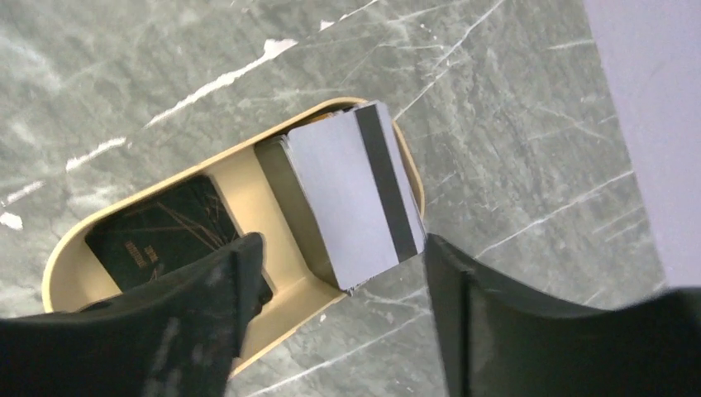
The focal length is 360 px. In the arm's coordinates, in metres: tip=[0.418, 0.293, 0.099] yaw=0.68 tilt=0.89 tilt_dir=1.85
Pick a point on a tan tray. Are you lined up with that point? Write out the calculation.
Tan tray: pixel (76, 284)
Where the gripper would land if lowered straight down: (314, 228)
Error right in the image ≈ -0.109 m
Error up in the image ≈ -0.026 m
Image right, in the arm's axes = (cos(yaw), sin(yaw)) = (cos(0.68), sin(0.68)) = (0.778, 0.629)
Image up, in the arm's axes = (-sin(yaw), cos(yaw)) = (-0.629, 0.778)
Move = error right × image right + error up × image up = -0.109 × (0.778, 0.629) + (-0.026) × (-0.629, 0.778) = (-0.068, -0.089) m
Target = tip + move = (0.418, 0.293) + (-0.068, -0.089) = (0.350, 0.204) m
Length of the move = √((-0.068)² + (-0.089)²) = 0.112 m
Lined up (within 0.02 m)? 0.112 ≥ 0.02, so no
